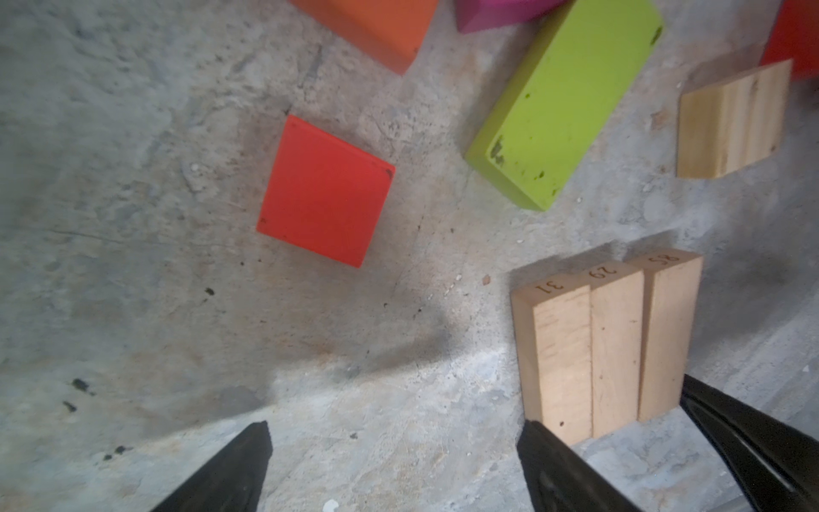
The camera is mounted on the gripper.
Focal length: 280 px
If one person said the lime-green brick near (564, 97) is left of the short tan block near (730, 124) and another said the short tan block near (730, 124) is left of the lime-green brick near (564, 97), which claim would be wrong, the first claim or the second claim?
A) the second claim
B) the first claim
=> A)
During a right-to-left gripper sweep in the camera's view, is the lime-green brick near (564, 97) reached before or after the gripper's present spot?
A) before
B) after
=> A)
To crop this photo so the short tan block near (730, 124) stays in but the red cube near (325, 190) is cut off, which side should I trim from, right or left?
A) left
B) right
=> A)
Imagine walking toward the camera from a point far beyond both objects along its line of sight. Which would you reach first, the orange brick near (376, 26) or the short tan block near (730, 124)?
A) the short tan block
B) the orange brick
=> A)
